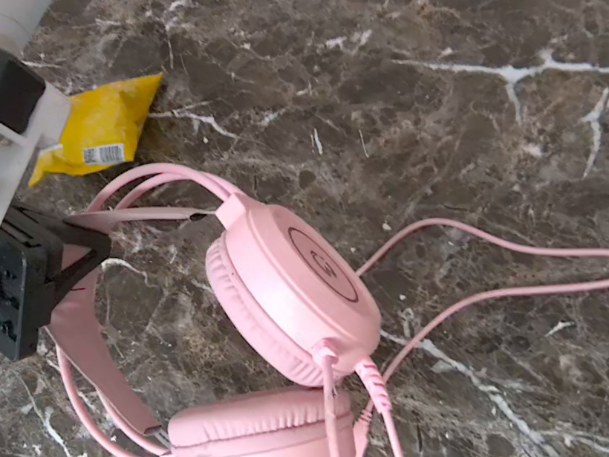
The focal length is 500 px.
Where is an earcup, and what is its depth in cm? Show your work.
Location: (258, 328)
Edge pixels: (206, 253), (306, 386)
Apparent span = √((306 − 206)² + (386 − 253)²) = 166 px
True span ≈ 8.2 cm
Distance from the camera = focal length × true span ÷ apparent span = 500 × 8.2 ÷ 166 = 24.7 cm
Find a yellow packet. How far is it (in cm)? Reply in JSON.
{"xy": [95, 146], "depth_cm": 48.4}
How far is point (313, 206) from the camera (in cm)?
43.1
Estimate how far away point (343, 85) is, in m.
0.457
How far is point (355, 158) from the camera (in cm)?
42.9
